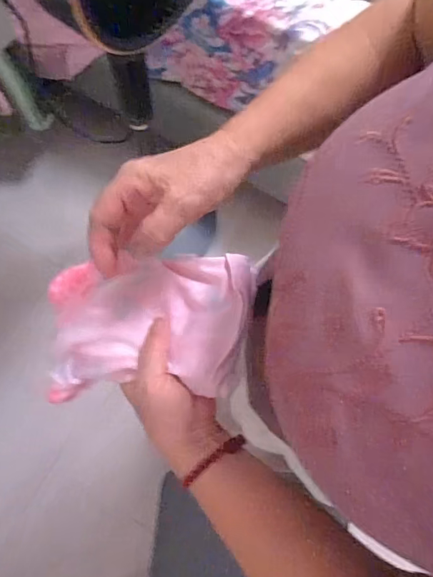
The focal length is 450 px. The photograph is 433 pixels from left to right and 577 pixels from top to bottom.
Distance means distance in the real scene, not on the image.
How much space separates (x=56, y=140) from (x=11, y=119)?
0.387 feet

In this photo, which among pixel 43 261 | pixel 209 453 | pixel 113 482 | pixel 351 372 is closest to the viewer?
pixel 351 372

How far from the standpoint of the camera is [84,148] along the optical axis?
4.008 feet

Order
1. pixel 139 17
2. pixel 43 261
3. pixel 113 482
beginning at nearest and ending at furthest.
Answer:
pixel 139 17 → pixel 113 482 → pixel 43 261

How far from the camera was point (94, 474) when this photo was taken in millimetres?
1180

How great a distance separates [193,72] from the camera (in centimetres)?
98.7

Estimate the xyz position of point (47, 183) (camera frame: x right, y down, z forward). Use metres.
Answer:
(-0.462, -0.286, 1.241)

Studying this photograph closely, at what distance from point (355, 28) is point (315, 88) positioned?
0.184 ft

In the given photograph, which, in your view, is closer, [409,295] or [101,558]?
[409,295]

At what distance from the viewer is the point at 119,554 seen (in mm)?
1081

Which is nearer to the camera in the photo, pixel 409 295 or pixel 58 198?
pixel 409 295

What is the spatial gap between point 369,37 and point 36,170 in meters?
1.073

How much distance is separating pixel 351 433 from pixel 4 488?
117.7cm

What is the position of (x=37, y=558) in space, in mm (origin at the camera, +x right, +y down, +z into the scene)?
(-409, 616, 1037)

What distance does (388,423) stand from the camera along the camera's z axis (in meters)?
0.192

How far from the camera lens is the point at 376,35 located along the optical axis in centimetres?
32.9

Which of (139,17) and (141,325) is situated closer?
(141,325)

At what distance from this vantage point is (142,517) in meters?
1.134

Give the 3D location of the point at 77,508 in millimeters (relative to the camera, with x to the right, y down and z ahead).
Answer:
(-344, 544, 1124)

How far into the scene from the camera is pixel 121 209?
12.79 inches

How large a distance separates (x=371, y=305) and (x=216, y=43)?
85.9cm

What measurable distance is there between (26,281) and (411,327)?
1269mm

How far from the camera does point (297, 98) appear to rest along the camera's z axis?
1.094 feet
